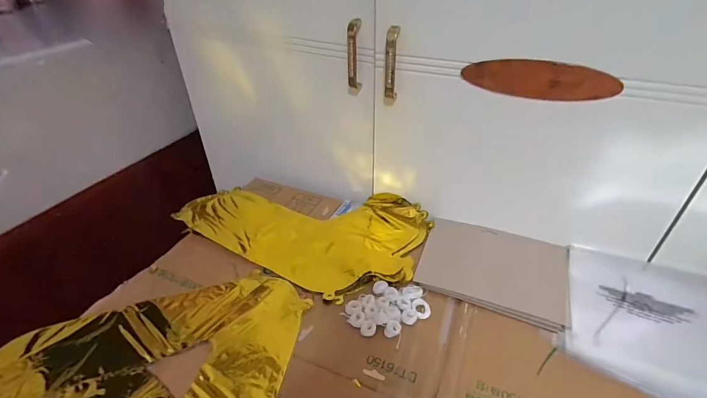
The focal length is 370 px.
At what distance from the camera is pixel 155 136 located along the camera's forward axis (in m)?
1.133

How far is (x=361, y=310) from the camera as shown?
0.520 metres

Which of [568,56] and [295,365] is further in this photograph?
[568,56]

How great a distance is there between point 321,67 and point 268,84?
12.4 cm

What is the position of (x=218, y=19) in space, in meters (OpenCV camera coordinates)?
(-0.260, -0.346, 0.725)

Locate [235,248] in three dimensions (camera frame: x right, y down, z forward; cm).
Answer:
(-19.8, 8.3, 63.4)

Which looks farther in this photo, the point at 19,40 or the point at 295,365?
the point at 19,40

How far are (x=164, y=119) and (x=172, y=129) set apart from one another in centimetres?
4.7

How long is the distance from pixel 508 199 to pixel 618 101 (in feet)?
0.750

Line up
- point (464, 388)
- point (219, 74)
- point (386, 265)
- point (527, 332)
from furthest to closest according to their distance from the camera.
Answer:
1. point (219, 74)
2. point (386, 265)
3. point (527, 332)
4. point (464, 388)

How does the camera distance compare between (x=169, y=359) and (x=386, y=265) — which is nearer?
(x=169, y=359)

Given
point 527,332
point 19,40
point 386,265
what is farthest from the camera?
point 19,40

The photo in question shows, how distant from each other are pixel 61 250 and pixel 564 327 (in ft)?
3.103

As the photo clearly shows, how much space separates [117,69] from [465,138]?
86.8cm

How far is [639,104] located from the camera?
53.5 centimetres

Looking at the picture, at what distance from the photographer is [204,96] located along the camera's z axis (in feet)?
2.698

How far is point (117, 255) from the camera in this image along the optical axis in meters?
0.908

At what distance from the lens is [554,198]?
25.54 inches

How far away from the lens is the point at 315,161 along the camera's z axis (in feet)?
2.533

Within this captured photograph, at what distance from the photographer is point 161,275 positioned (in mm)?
590

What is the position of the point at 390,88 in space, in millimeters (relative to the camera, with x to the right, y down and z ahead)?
(57, -167, 565)

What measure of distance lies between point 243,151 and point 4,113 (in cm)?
40.8

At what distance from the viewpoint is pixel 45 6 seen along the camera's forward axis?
127.2cm
